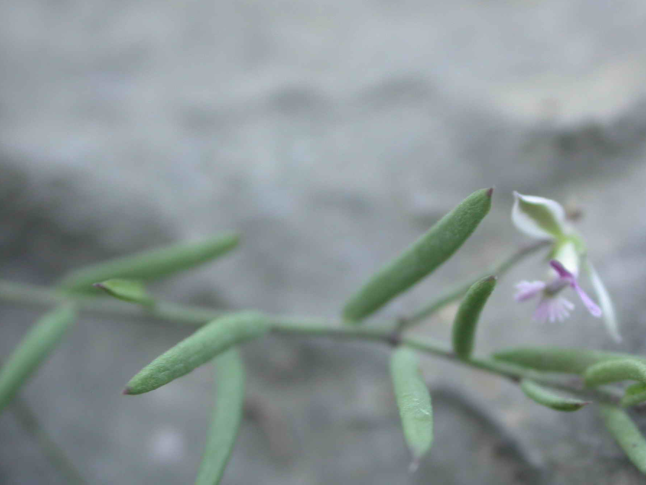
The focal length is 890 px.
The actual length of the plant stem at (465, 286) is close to 0.012 m.
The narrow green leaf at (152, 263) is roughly 0.002 m across.
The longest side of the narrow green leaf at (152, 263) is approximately 0.014 m.
